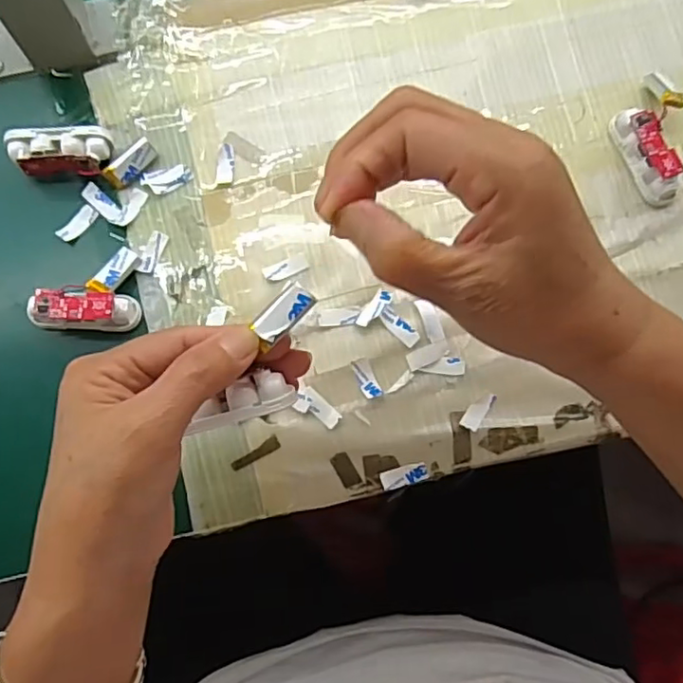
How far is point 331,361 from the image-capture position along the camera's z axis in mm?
352

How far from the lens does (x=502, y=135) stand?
0.22m

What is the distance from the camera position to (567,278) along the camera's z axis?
0.22 meters

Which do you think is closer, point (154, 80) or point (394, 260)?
point (394, 260)

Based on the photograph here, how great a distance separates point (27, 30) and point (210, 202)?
141mm

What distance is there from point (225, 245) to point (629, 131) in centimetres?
25.5

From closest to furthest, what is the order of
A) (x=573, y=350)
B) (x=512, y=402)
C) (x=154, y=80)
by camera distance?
(x=573, y=350) < (x=512, y=402) < (x=154, y=80)

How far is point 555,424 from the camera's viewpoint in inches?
13.67

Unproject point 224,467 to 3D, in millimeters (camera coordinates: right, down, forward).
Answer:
(-67, 71, 338)

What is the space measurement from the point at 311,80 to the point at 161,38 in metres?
0.10

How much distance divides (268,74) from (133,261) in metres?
0.15

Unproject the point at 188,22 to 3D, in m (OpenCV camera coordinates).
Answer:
(-0.098, -0.202, 0.394)

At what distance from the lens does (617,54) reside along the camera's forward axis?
0.41 metres

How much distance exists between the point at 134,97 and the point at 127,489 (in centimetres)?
27.1

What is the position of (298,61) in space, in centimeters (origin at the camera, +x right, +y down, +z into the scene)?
(-2.8, -17.7, 39.4)

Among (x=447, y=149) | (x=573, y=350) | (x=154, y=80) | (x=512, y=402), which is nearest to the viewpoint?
(x=447, y=149)

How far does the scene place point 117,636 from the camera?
0.24 m

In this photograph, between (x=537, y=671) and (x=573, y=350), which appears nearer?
(x=573, y=350)

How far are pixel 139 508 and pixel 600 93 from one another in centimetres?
36.8

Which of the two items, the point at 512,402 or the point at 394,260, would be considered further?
the point at 512,402

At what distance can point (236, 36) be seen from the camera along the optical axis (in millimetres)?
395

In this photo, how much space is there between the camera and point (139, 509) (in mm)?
228

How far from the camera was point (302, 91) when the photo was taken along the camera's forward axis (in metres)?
0.39
